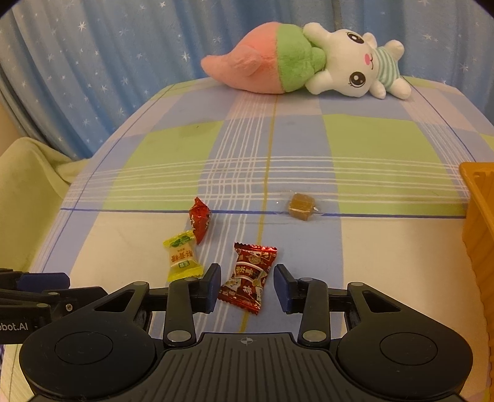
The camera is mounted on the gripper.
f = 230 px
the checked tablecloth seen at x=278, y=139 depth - 27.9 centimetres
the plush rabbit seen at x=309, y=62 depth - 28.5 centimetres
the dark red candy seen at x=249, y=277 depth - 16.8 centimetres
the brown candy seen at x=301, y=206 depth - 20.1 centimetres
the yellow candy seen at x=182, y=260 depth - 19.0 centimetres
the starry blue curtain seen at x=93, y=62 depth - 52.0 centimetres
